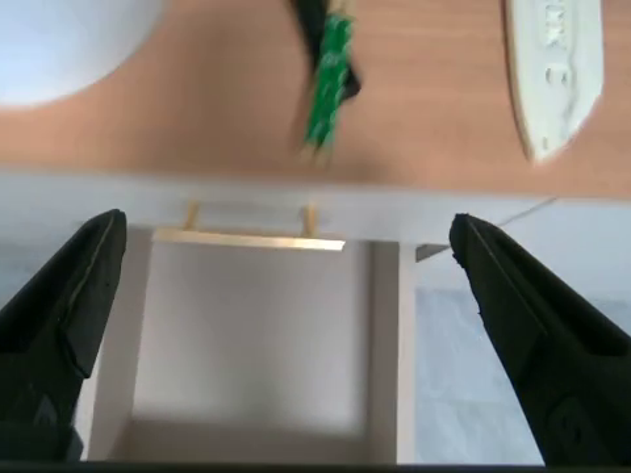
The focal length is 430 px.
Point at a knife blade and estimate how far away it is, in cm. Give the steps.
Pixel: (558, 66)
Endpoints: (509, 82), (602, 78)
Apparent span = sqrt((602 - 509)^2 + (82 - 78)^2) = 93 px
Real span ≈ 5.0 cm
Depth = focal length * real span / apparent span = 430 * 5.0 / 93 = 23.1 cm
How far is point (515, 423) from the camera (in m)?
0.898
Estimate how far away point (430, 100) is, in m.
0.227
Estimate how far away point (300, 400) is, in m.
0.566
